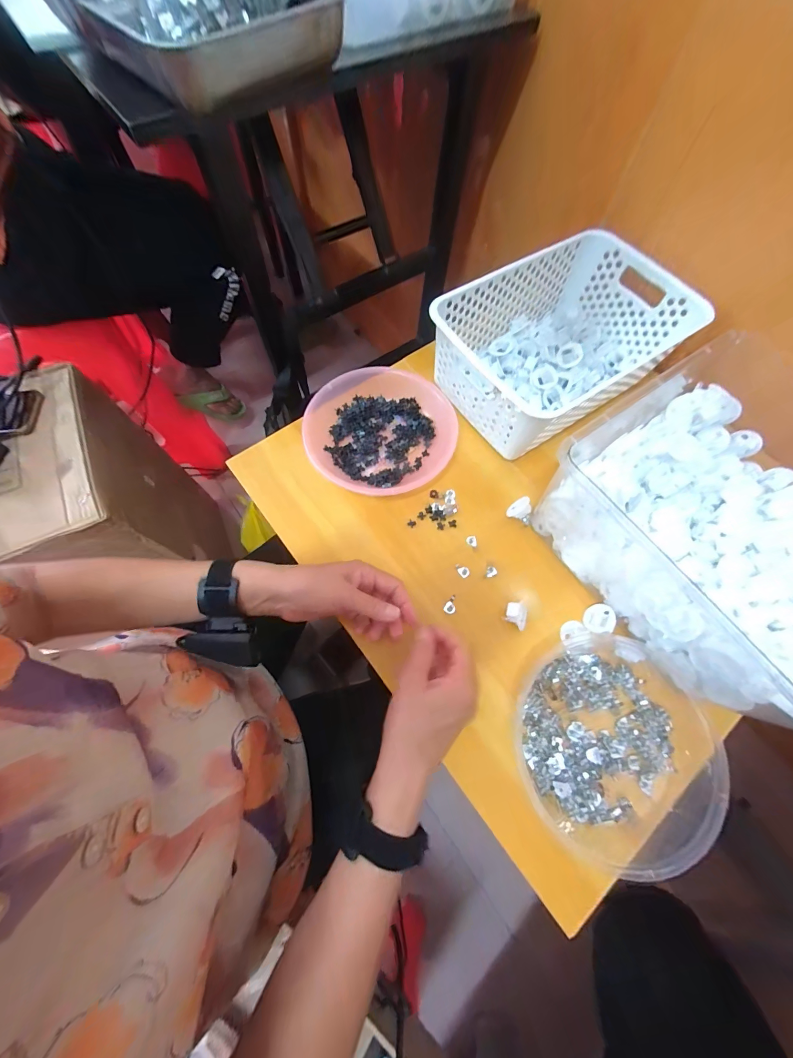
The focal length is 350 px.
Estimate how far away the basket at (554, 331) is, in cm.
47.0
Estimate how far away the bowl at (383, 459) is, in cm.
46.0
